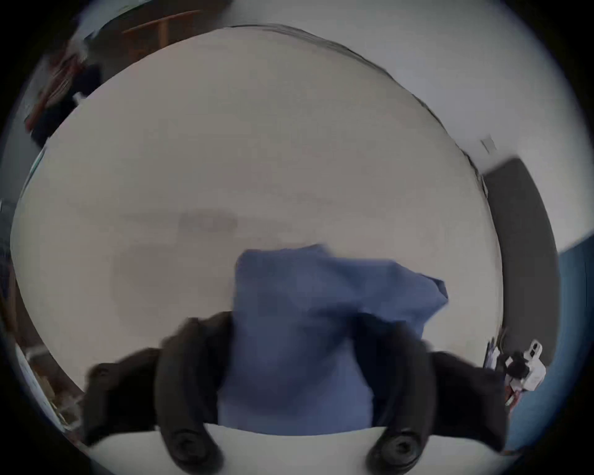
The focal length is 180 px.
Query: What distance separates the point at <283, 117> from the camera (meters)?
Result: 0.202
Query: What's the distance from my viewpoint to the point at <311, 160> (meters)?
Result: 0.200
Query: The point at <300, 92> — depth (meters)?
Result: 0.230
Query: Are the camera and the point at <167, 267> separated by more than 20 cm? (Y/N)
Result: N
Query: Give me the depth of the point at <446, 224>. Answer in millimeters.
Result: 313
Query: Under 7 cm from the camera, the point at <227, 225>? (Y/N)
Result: N
